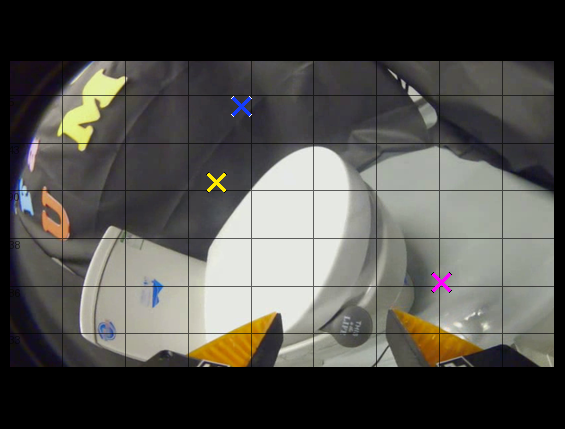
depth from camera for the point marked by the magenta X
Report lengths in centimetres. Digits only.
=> 40.7
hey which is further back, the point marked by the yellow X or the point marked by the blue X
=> point marked by the yellow X
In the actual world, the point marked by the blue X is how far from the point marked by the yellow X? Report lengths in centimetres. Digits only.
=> 41.2
